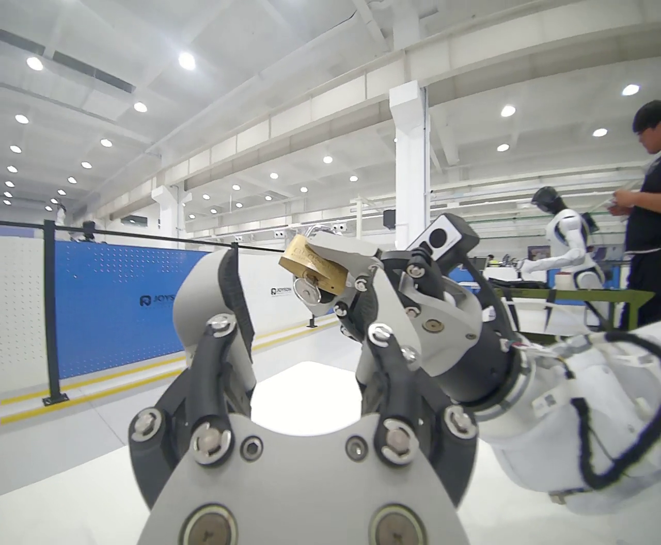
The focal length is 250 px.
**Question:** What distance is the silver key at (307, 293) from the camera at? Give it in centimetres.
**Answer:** roughly 18.9 centimetres

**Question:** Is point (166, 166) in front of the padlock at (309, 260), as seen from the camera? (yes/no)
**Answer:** no

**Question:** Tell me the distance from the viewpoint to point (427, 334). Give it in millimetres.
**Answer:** roughly 161 millimetres

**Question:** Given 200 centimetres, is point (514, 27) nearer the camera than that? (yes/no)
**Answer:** no

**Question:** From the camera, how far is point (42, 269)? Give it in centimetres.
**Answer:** roughly 135.4 centimetres

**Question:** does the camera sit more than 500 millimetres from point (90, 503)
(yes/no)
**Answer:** no

